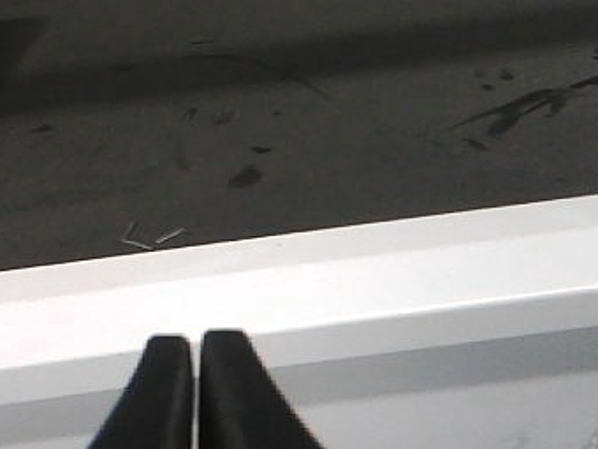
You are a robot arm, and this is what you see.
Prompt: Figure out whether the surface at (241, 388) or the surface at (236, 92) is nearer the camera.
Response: the surface at (241, 388)

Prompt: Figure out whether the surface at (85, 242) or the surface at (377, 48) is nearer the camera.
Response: the surface at (85, 242)

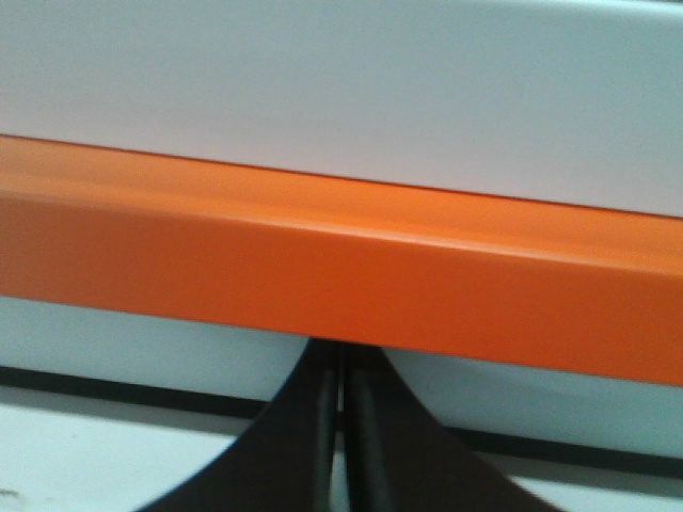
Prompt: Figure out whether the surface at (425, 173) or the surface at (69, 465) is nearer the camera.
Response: the surface at (425, 173)

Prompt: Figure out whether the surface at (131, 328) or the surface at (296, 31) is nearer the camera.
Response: the surface at (296, 31)

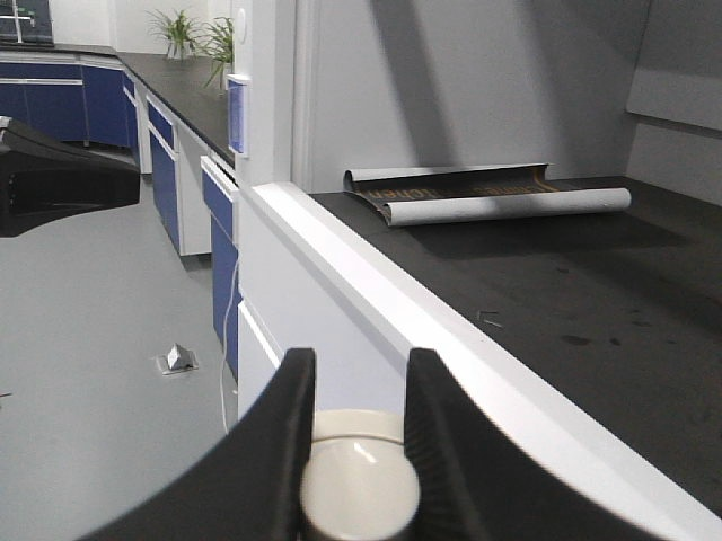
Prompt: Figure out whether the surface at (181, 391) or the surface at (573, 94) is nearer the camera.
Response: the surface at (573, 94)

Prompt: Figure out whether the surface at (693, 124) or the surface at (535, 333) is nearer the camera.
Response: the surface at (535, 333)

